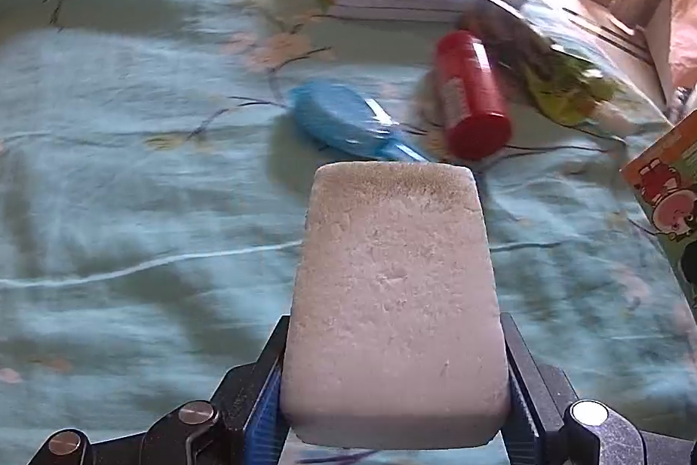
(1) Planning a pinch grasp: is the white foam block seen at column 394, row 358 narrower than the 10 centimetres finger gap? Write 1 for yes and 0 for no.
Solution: 1
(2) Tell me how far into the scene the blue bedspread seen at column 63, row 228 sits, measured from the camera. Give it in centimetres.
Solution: It's roughly 16.2 centimetres from the lens.
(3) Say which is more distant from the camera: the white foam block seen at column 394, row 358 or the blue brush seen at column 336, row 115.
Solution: Probably the blue brush.
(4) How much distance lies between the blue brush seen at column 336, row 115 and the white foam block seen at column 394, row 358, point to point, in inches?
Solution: Best guess: 5.8 inches.
